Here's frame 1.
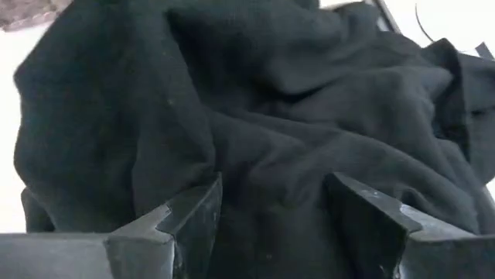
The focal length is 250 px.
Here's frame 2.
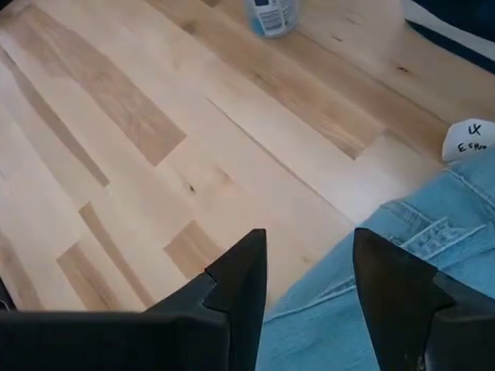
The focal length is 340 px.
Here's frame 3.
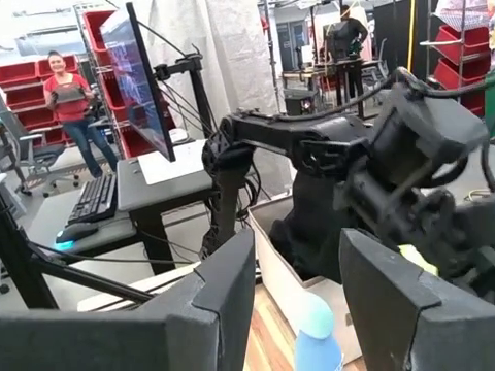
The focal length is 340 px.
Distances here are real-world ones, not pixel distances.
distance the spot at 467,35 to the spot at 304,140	406 cm
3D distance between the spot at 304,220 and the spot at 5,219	51 cm
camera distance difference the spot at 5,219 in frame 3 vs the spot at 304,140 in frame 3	20 cm
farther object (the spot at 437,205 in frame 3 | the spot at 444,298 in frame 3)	The spot at 437,205 in frame 3
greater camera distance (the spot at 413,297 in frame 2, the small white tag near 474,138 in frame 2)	The small white tag near 474,138 in frame 2
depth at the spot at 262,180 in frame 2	32 cm
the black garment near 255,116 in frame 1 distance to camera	12 cm
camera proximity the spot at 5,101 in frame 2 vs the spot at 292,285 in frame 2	The spot at 292,285 in frame 2
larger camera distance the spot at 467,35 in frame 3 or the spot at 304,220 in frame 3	The spot at 467,35 in frame 3
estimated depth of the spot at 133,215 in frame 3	105 cm
